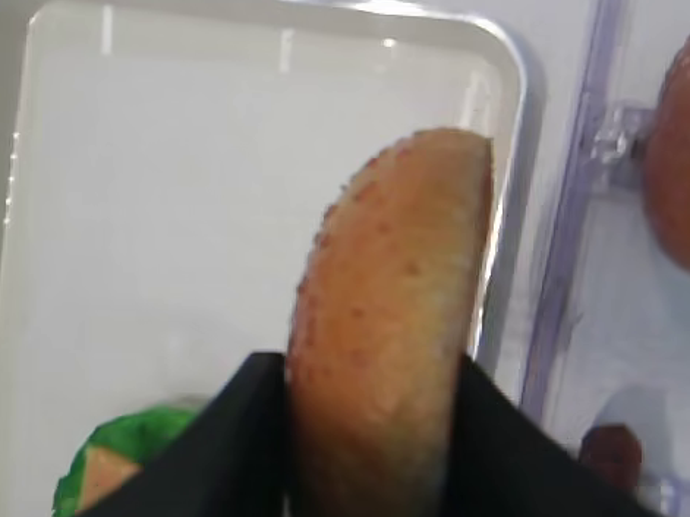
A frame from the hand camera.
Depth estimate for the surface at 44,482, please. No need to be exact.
37 cm
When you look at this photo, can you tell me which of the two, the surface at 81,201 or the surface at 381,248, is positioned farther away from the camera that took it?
The surface at 81,201
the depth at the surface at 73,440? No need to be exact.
37 cm
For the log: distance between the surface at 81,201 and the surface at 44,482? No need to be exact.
15 cm
